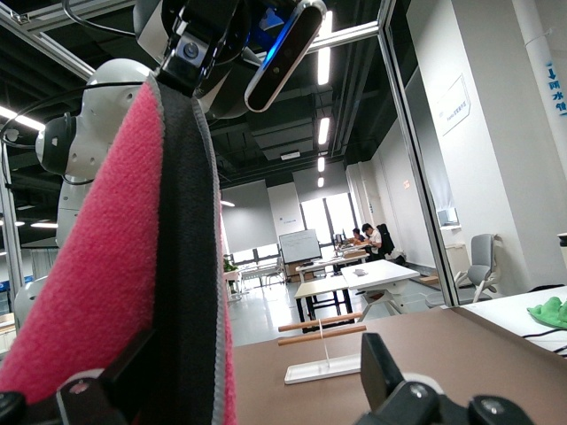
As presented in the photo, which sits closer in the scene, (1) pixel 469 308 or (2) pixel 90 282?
(2) pixel 90 282

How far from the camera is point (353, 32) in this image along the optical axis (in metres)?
1.400

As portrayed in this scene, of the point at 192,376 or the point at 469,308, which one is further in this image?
the point at 469,308

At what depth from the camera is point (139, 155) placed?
161 mm

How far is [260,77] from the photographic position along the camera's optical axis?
333 mm

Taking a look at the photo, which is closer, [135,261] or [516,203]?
[135,261]

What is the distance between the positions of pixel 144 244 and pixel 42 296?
0.136 ft

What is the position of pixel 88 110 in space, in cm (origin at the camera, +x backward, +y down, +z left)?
(-54.6, -16.7, 31.7)

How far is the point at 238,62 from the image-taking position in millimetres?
372

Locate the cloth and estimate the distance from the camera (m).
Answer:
(125, 257), 0.144 m

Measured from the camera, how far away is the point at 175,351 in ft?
0.466

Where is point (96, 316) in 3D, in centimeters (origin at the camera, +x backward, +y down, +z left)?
(-13.3, 4.0, 7.4)

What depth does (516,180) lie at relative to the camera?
7.993ft

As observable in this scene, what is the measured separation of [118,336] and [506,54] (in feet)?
10.209

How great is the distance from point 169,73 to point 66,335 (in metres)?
0.144

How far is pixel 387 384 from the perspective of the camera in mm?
112

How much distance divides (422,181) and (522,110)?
1729mm

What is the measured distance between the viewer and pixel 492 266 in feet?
8.613
